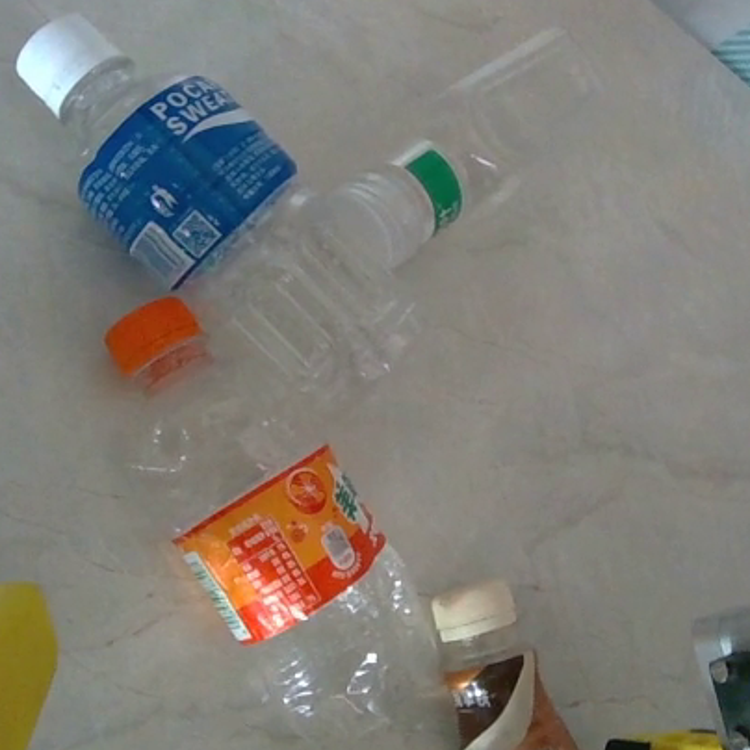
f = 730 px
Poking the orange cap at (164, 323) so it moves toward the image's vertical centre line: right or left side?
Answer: left
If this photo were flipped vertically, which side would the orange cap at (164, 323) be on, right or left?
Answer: left
